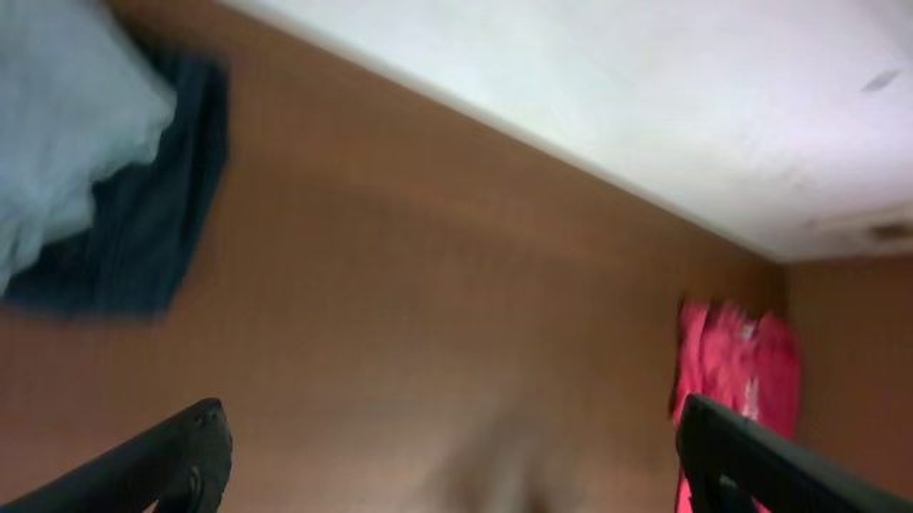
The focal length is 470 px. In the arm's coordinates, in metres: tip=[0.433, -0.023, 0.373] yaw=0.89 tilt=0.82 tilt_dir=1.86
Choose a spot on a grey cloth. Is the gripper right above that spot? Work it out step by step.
Grey cloth: at (87, 101)
Going straight down, the gripper lands at: (236, 363)
Gap right in the image ≈ -0.120 m
Gap up in the image ≈ 0.180 m
Image right, in the arm's axes = (cos(yaw), sin(yaw)) = (cos(0.89), sin(0.89)) = (0.629, 0.777)
Image up, in the arm's axes = (-sin(yaw), cos(yaw)) = (-0.777, 0.629)
Move = gap right · image right + gap up · image up = -0.120 · (0.629, 0.777) + 0.180 · (-0.777, 0.629) = (-0.215, 0.020) m
Goal = tip + move = (0.433, -0.023) + (-0.215, 0.020) = (0.218, -0.003) m
Distance to move = √((-0.215)² + 0.020²) = 0.216 m
Lined up (within 0.02 m)? 0.216 ≥ 0.02, so no
